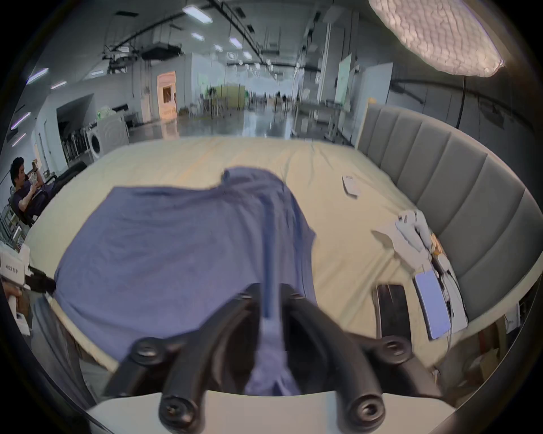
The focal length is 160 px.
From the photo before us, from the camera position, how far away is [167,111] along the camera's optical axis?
5.043 metres

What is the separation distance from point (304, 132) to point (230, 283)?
3.732 meters

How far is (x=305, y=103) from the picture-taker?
2382mm

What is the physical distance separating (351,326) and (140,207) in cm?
55.4

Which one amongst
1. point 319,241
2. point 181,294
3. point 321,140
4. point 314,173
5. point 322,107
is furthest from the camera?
point 321,140

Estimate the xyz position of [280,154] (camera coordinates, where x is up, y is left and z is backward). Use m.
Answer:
(0.275, -0.041, -0.674)

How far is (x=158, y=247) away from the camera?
0.906 ft

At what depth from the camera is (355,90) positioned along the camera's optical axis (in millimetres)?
2501

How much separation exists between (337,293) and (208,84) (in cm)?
768.2

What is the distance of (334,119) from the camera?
2.852 m

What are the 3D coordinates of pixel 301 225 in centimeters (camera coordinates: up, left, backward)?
(-1.8, -6.4, -34.0)

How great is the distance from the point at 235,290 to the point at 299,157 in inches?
23.87

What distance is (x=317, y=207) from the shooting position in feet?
1.350

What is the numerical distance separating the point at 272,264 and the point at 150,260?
238 millimetres

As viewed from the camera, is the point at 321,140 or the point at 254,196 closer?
the point at 254,196

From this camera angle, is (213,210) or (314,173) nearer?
(213,210)

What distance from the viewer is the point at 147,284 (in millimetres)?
213

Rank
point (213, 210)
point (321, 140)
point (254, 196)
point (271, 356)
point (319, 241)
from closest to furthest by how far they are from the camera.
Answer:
point (271, 356), point (319, 241), point (213, 210), point (254, 196), point (321, 140)

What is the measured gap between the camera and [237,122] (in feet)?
12.744

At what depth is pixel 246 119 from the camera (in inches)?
166.97

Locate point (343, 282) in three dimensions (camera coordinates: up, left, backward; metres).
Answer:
(-0.116, -0.129, -0.255)

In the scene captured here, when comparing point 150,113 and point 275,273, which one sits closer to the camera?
point 275,273

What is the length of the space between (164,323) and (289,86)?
7297 millimetres
